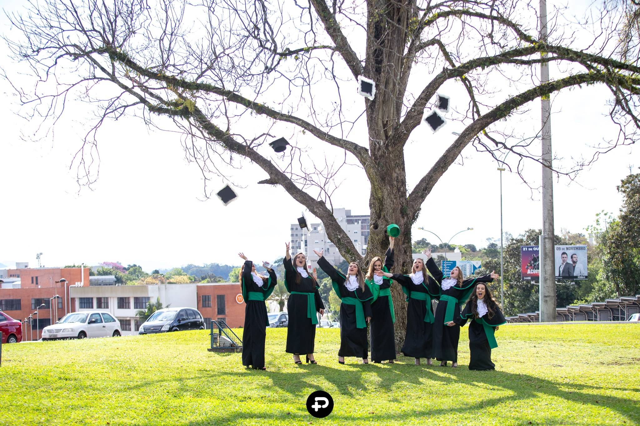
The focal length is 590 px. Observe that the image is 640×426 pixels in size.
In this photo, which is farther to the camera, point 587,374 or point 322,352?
point 322,352

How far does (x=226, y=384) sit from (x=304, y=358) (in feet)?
11.1

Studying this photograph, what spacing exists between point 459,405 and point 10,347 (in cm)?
1184

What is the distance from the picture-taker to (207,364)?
33.9 ft

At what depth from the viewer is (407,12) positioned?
39.9 feet

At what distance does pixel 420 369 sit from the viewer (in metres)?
9.76

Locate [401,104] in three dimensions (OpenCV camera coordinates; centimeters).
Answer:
(179, -237, 1282)

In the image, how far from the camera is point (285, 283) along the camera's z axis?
10.6m

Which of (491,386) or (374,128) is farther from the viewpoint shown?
(374,128)

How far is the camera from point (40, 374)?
8469 millimetres

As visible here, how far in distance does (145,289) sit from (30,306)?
11253mm

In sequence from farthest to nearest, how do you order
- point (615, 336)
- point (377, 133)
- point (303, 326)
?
1. point (615, 336)
2. point (377, 133)
3. point (303, 326)

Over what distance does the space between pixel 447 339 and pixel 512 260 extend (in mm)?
45445

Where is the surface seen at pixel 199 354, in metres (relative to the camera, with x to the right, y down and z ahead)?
(-2.52, 2.95, 12.23)

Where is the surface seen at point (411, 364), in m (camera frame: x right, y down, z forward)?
(1.66, 2.75, 10.66)

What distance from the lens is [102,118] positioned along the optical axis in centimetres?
1267

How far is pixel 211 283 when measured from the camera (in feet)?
220

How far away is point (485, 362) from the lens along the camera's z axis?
381 inches

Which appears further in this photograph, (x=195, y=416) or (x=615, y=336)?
(x=615, y=336)

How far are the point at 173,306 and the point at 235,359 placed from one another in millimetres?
50059

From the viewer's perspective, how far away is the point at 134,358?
11.1 meters

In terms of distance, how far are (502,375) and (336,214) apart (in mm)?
60549

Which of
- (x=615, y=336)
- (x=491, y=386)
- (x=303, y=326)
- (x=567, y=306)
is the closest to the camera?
(x=491, y=386)
